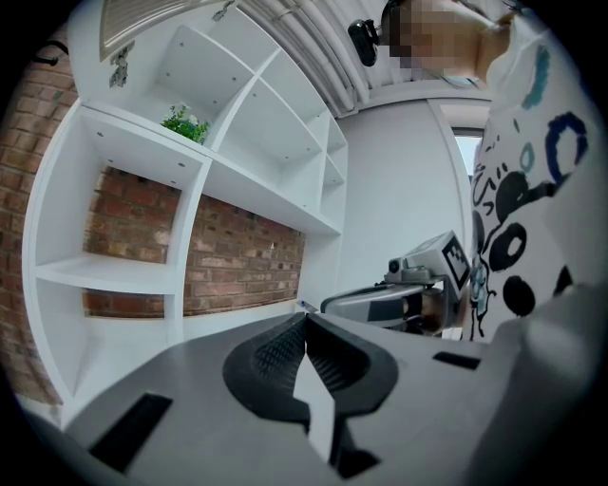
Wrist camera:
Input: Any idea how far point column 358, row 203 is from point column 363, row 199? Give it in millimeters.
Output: Around 48 millimeters.
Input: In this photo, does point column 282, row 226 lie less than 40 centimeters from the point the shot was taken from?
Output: No.
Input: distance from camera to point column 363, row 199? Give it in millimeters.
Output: Depth: 1064 millimeters.
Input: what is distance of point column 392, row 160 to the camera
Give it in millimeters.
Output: Estimated at 964 millimeters.
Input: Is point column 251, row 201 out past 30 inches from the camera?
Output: No.
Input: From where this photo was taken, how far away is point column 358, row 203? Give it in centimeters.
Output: 108.0 centimeters or so.
